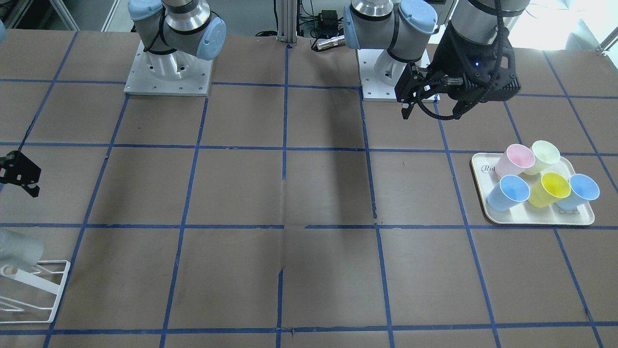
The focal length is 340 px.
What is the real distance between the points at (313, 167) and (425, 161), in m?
0.33
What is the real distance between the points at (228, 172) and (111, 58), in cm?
60.9
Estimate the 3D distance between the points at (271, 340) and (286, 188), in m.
0.37
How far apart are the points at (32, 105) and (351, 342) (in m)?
1.11
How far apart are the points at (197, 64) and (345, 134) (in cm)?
54.0
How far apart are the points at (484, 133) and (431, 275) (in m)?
0.50
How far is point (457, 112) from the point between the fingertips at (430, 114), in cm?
4.5
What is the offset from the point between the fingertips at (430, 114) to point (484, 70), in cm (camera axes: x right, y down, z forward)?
0.3, -2.1, -17.7
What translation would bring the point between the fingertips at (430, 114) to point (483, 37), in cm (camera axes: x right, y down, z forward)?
0.2, -6.2, -17.3
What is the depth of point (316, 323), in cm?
74.4
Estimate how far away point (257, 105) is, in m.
1.04
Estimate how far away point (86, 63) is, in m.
1.10
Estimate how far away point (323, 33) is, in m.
2.21
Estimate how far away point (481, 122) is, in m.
1.05
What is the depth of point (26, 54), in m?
1.11
